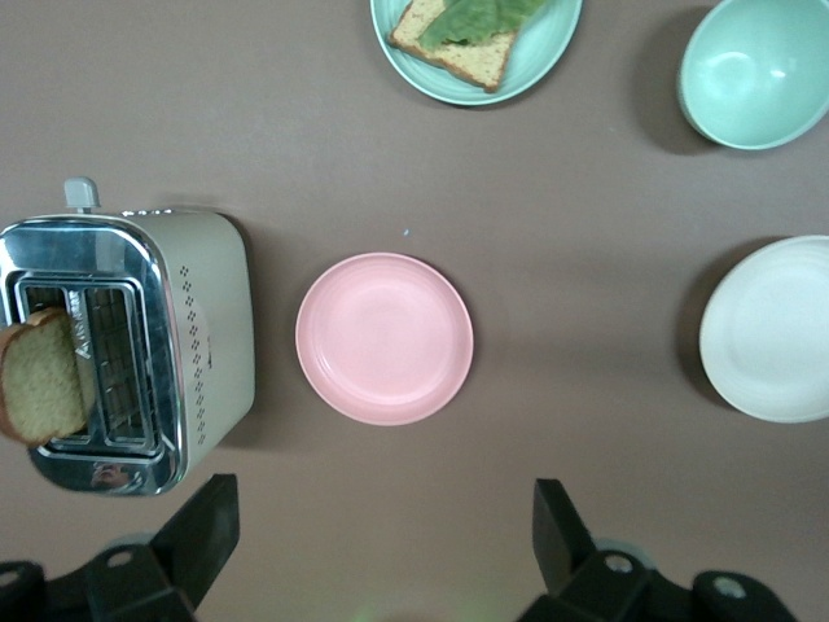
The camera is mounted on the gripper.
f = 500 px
alignment offset from the gripper's centerline to the pink plate at (384, 327): Left 3.0 cm; up 1.4 cm
required fingertip move to reach the toaster at (150, 284): Left 20.4 cm; up 6.7 cm; forward 24.1 cm
depth at the pink plate at (384, 327): 57.4 cm
